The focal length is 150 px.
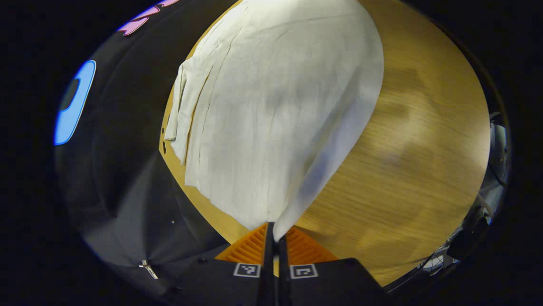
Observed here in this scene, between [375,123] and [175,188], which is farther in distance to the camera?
[175,188]

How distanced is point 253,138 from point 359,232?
0.469ft

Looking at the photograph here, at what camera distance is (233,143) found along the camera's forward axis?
17.8 cm

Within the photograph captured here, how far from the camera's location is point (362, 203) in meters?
0.093

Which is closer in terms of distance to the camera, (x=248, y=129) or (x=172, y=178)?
(x=248, y=129)

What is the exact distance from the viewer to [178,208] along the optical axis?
454mm

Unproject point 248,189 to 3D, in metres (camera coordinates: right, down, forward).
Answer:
(-0.025, 0.045, 0.160)

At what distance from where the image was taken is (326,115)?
11.0 cm

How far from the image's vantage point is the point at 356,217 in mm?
94

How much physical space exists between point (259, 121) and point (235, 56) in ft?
0.495

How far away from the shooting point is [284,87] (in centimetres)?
13.5

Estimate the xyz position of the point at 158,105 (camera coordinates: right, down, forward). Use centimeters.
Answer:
(-41.0, -19.7, 40.9)

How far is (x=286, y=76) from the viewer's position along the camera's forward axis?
0.438 feet

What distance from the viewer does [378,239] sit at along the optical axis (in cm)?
8.0

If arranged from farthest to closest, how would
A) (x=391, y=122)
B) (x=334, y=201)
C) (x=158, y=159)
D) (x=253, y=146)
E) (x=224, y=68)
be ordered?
(x=158, y=159), (x=224, y=68), (x=253, y=146), (x=334, y=201), (x=391, y=122)

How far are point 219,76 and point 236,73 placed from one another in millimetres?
46

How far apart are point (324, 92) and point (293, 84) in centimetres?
3.5
